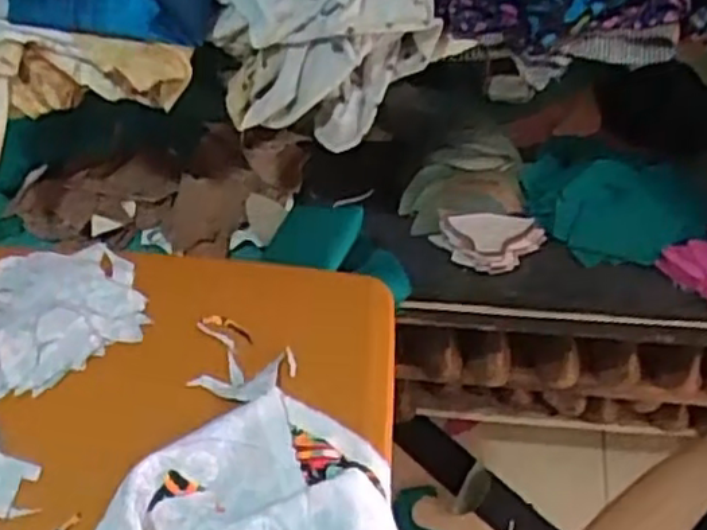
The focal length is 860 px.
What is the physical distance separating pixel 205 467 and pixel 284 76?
0.346 metres

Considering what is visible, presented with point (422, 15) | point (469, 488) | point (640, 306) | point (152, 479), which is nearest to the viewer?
point (152, 479)

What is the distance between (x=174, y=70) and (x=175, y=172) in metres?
0.301

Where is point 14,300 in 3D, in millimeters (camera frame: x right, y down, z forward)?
(-312, 32, 770)

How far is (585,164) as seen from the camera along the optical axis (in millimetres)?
992

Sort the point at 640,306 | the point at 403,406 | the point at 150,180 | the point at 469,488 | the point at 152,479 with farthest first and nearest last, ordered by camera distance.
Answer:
1. the point at 469,488
2. the point at 403,406
3. the point at 150,180
4. the point at 640,306
5. the point at 152,479

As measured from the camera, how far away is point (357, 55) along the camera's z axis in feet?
2.454

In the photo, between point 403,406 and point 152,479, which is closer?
point 152,479

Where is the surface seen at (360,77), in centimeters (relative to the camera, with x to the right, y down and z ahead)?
(0.5, -16.7, 77.8)

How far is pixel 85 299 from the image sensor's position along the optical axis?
764 millimetres

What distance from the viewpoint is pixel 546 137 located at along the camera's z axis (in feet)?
3.554

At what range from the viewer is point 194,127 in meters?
1.089

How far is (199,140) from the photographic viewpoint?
1078 mm

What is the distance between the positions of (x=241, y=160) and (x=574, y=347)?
45.9 centimetres

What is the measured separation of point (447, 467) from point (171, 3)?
36.81 inches

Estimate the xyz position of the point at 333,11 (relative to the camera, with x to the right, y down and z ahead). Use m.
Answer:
(-0.018, -0.209, 0.723)

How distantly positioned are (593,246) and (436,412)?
0.454m

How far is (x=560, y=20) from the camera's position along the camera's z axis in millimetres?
729

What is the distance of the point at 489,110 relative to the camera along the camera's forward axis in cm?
117.2

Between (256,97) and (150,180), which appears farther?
(150,180)

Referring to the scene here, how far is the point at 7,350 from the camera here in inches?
29.00

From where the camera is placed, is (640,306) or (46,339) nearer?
(46,339)

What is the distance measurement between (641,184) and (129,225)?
22.48 inches
